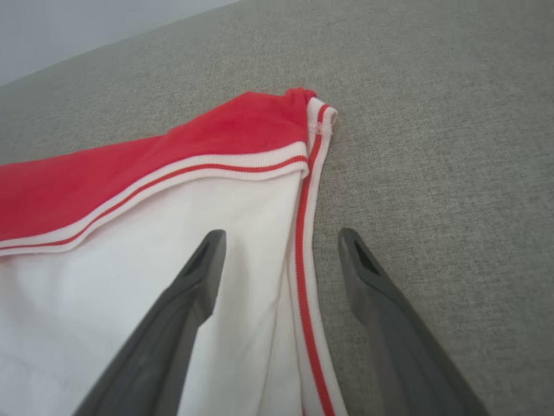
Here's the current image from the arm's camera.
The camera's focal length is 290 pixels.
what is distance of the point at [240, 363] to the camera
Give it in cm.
9.8 cm.
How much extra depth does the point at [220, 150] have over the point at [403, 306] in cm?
6.2 cm.
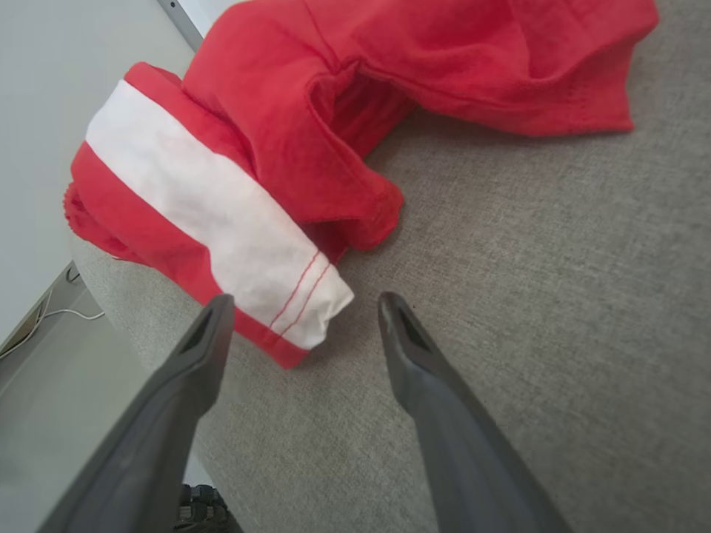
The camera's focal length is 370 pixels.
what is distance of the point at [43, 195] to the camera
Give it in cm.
75.4 cm.
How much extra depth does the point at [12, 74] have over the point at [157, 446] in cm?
58.7 cm.
